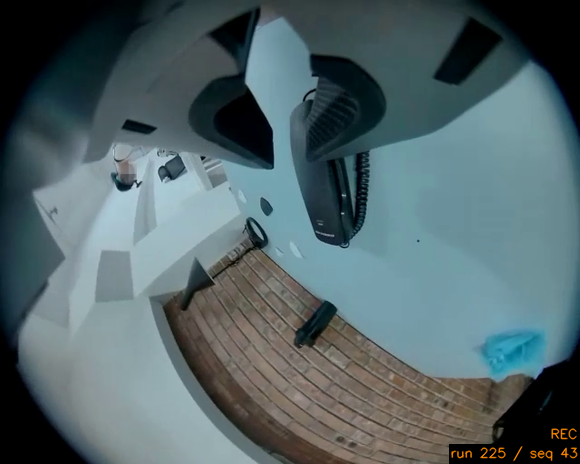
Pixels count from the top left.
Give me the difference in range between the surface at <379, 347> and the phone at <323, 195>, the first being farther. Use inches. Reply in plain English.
by 10.9 inches
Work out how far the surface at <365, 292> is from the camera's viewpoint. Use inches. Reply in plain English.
Around 11.8 inches.
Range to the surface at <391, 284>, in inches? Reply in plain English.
8.7 inches or so.
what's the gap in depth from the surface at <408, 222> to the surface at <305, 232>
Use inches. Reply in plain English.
The surface at <305, 232> is farther by 7.6 inches.
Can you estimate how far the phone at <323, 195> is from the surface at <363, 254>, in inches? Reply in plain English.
Around 6.1 inches, point to point.
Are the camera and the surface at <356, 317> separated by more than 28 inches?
Nope.
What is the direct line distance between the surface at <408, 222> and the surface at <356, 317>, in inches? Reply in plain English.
Approximately 16.8 inches.
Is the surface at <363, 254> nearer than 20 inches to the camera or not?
Yep.
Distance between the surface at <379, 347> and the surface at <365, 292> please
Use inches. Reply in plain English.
The distance is about 16.8 inches.
